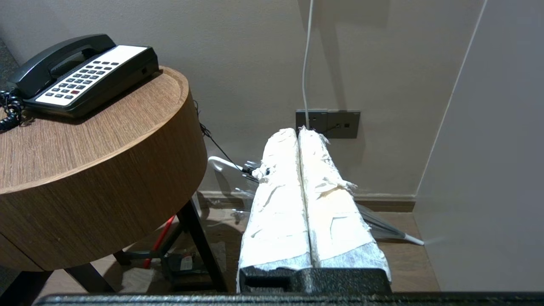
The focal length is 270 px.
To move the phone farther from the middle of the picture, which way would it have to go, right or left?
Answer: left
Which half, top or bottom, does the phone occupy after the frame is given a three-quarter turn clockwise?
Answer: bottom
